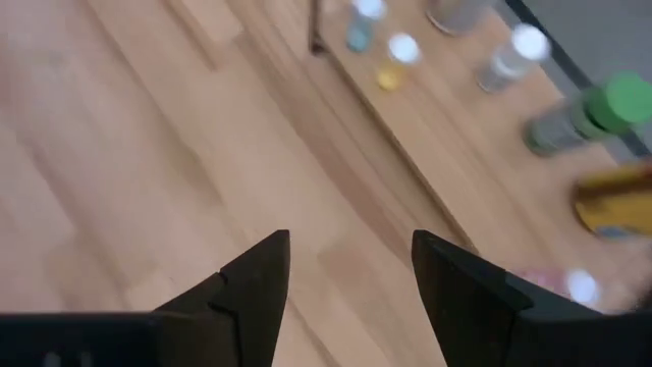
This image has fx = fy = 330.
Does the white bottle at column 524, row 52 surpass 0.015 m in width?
yep

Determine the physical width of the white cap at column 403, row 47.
About 0.027 m.

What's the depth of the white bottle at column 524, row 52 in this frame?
Depth: 0.302 m.

